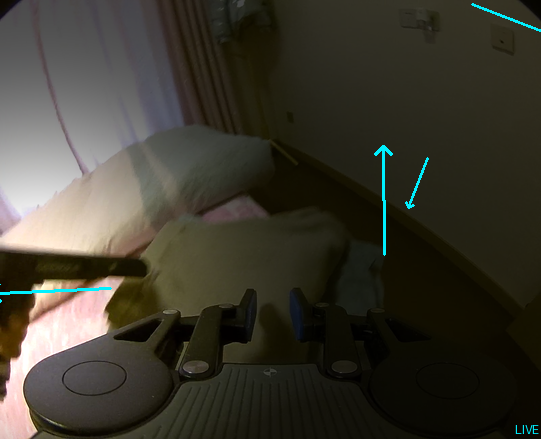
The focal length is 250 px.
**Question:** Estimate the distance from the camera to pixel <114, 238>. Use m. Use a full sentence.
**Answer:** The camera's distance to pixel <114, 238> comes out to 0.56 m.

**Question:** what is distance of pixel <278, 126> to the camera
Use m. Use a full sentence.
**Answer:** Pixel <278, 126> is at a depth of 1.70 m.

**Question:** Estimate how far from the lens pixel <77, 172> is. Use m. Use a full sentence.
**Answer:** The depth of pixel <77, 172> is 1.23 m.

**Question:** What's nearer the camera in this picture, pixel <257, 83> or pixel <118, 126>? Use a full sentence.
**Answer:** Of the two, pixel <257, 83> and pixel <118, 126>, the one nearest the camera is pixel <118, 126>.

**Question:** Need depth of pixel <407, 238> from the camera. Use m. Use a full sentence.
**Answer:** The camera's distance to pixel <407, 238> comes out to 1.11 m.

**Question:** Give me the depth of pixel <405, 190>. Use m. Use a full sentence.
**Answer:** Measured from the camera, pixel <405, 190> is 1.05 m away.

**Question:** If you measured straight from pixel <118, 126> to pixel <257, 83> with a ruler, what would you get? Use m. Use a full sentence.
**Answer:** Pixel <118, 126> and pixel <257, 83> sit about 0.96 m from each other.

